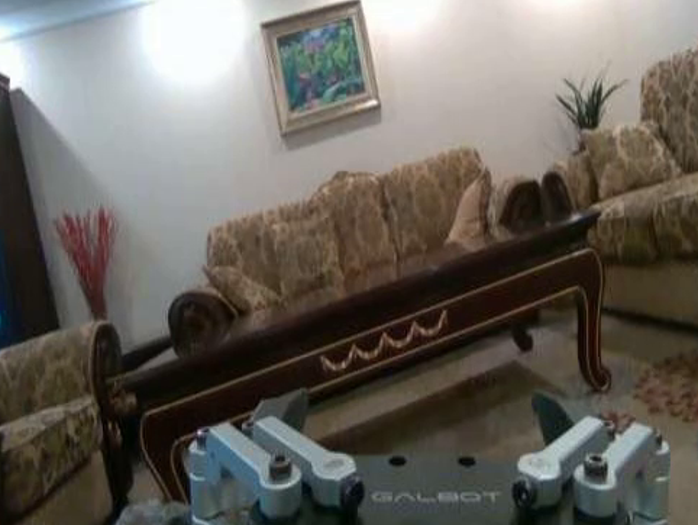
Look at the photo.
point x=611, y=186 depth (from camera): 2.3 metres
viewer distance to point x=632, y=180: 2.3 metres
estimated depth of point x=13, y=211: 3.4 metres
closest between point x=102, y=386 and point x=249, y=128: point x=102, y=386
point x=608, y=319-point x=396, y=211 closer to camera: point x=608, y=319
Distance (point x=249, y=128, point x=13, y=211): 1.6 metres
